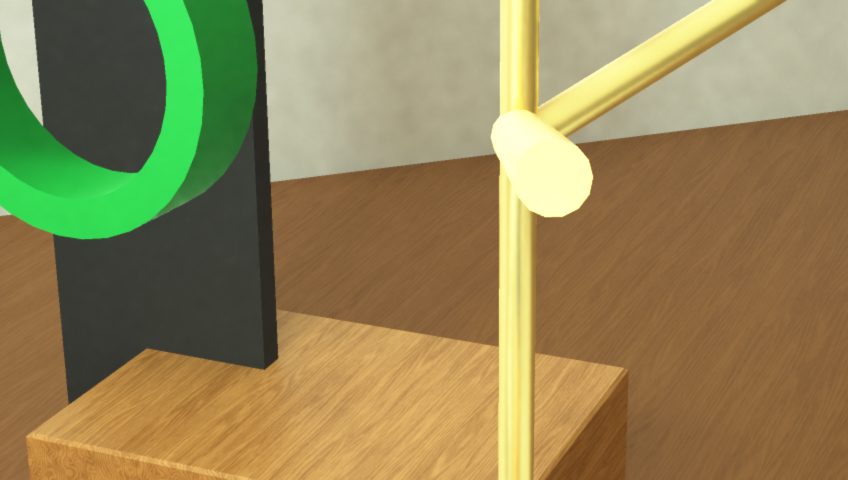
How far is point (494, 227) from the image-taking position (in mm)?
3125

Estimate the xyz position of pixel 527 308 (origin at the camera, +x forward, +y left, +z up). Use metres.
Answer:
(0.414, -0.024, -0.016)

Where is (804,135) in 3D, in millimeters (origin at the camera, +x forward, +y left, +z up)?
(3591, -760, 209)

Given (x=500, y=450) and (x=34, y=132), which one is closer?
(x=500, y=450)

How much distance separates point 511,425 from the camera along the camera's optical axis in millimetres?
425

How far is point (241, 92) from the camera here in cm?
46.3

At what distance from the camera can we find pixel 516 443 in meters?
0.426

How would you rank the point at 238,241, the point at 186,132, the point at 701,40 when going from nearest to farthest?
1. the point at 701,40
2. the point at 186,132
3. the point at 238,241

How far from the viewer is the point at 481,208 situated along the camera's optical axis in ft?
10.549

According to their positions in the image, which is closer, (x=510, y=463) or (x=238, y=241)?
(x=510, y=463)

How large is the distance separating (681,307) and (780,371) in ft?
0.850

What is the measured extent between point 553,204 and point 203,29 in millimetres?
184

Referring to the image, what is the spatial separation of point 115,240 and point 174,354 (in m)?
0.145

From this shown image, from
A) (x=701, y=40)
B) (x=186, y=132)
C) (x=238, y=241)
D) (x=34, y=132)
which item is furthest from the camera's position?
(x=238, y=241)

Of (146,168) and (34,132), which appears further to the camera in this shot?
(34,132)

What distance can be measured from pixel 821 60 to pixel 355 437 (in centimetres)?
212.4

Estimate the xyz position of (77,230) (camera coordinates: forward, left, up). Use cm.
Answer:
(48.3, 9.3, 0.3)

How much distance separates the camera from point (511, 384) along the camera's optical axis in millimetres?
421

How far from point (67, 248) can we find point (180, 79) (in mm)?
1639

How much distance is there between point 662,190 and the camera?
10.808 ft

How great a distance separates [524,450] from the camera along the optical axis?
42.8 centimetres

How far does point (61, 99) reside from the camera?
1.983 metres
